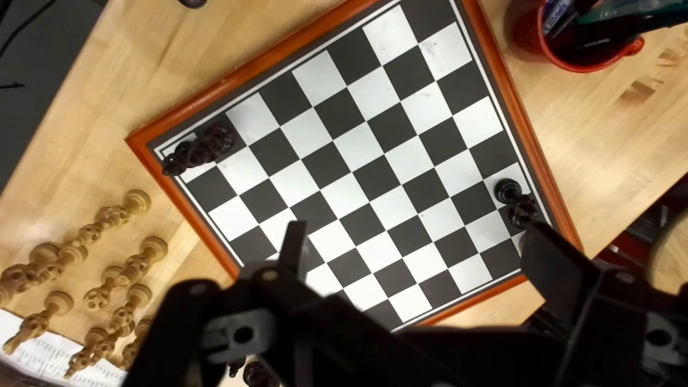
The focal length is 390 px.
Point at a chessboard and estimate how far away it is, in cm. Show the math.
Pixel: (349, 142)
Edge pixels: (225, 268), (515, 92)
Span in the image = √((515 − 225)² + (268 − 92)²) = 339 px
Real span ≈ 37.0 cm
Distance from the camera = focal length × real span / span in the image = 390 × 37.0 / 339 = 42.6 cm
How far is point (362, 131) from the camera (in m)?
0.411
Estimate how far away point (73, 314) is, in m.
0.487
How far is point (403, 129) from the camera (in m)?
0.412
